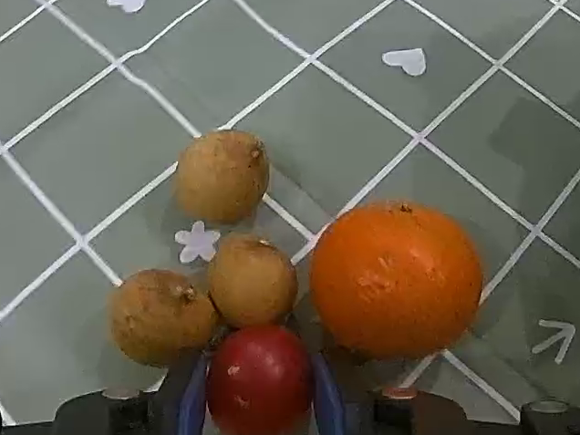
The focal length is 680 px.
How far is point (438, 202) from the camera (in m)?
0.203
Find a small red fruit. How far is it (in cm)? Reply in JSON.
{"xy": [261, 376], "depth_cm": 14.8}
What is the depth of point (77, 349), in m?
0.180
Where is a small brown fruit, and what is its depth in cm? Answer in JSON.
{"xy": [160, 318], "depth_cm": 16.4}
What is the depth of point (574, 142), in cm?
21.5
